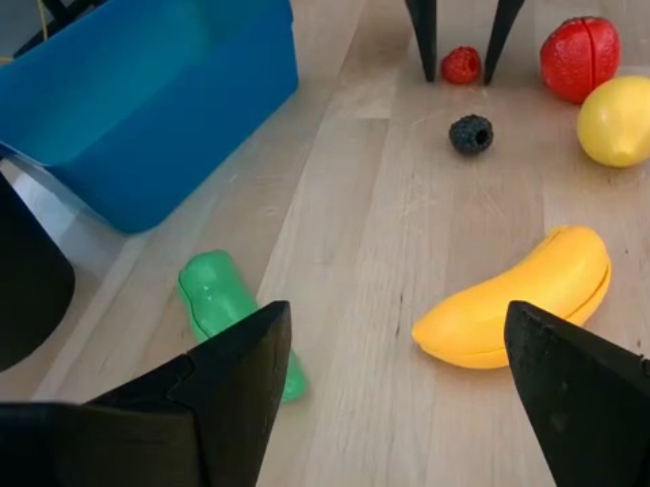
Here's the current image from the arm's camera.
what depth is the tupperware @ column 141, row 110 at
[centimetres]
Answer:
23.1
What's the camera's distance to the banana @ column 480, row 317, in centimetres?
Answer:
16.5
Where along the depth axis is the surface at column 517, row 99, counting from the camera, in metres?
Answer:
0.274
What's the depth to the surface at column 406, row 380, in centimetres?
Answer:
18.3
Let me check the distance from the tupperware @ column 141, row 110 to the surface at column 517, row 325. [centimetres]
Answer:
21.1
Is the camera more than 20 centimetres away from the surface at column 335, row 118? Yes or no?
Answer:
yes
